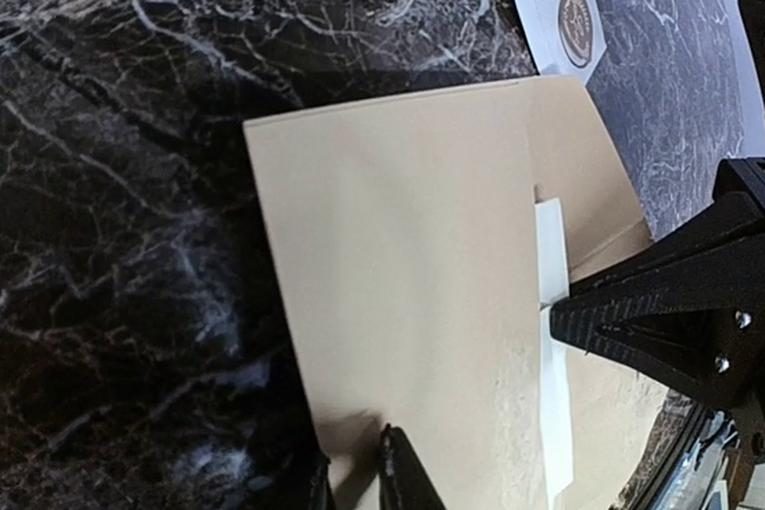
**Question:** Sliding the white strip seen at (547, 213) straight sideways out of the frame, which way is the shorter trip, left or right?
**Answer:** right

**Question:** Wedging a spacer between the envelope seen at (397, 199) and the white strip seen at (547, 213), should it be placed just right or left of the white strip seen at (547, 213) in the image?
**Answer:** left

